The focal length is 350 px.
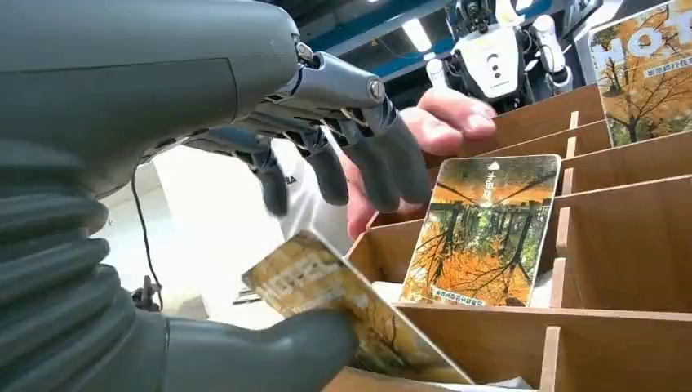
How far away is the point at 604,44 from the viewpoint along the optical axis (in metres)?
0.112

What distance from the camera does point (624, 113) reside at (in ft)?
0.371

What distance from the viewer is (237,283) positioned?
523mm

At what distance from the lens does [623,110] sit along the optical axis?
4.45 inches

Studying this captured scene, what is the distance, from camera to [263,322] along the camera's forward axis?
1.391ft

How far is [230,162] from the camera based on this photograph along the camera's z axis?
585mm

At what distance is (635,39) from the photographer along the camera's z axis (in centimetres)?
10.9

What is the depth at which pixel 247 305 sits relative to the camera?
19.27 inches

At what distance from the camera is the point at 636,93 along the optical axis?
0.364ft
